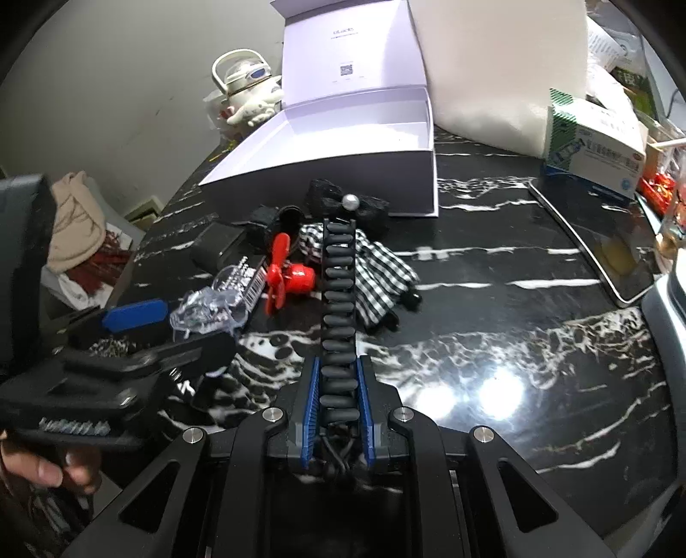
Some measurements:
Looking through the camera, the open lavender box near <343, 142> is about 31.4 centimeters away.
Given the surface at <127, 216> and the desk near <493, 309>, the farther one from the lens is the surface at <127, 216>.
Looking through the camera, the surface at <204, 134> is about 61.0 centimeters away.
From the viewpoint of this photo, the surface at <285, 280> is 16.8 centimeters away.
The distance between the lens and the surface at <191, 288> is 22.5 centimeters.
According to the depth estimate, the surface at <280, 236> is 16.4 centimeters from the camera.
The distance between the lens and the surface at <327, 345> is 11.3 centimeters.
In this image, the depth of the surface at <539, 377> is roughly 10.7 centimeters.
